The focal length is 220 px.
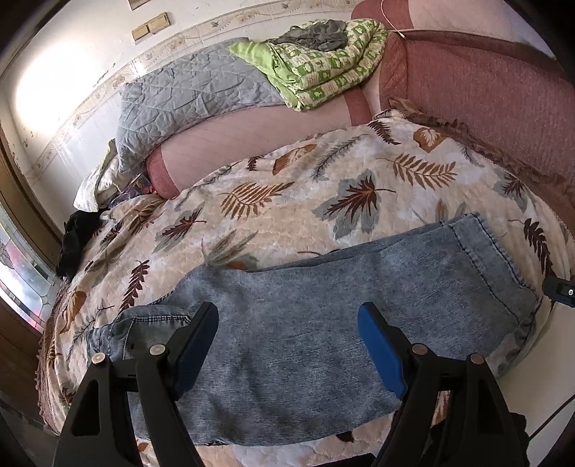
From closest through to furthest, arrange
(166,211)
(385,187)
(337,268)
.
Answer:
(337,268)
(385,187)
(166,211)

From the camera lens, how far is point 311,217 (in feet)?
1.192

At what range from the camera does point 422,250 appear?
0.742ft

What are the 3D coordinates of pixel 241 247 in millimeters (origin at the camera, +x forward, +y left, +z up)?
(361, 74, -1)

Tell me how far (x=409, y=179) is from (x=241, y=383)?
0.419 metres

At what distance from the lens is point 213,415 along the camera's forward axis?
6.37 inches

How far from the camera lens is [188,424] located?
15.3 centimetres

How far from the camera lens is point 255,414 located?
0.162 metres

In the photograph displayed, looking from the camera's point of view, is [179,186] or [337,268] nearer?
[337,268]

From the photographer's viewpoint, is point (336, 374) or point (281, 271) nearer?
point (336, 374)

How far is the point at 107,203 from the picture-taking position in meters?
0.622

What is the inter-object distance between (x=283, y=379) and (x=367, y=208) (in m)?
0.276

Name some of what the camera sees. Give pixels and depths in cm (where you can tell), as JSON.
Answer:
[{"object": "grey quilt", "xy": [187, 93], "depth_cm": 49.5}, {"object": "pink bolster", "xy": [251, 132], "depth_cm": 60.3}, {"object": "leaf-print blanket", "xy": [287, 187], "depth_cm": 44.1}, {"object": "maroon headboard", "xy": [484, 93]}, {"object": "folded green blanket", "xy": [323, 72], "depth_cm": 44.5}]

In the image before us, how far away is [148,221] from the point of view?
1.861 feet

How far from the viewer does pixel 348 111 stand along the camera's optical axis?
60.5cm

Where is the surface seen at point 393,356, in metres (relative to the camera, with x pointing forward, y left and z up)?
(0.070, -0.041, -0.042)

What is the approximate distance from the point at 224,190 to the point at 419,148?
19.56 inches

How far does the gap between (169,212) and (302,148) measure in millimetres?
414
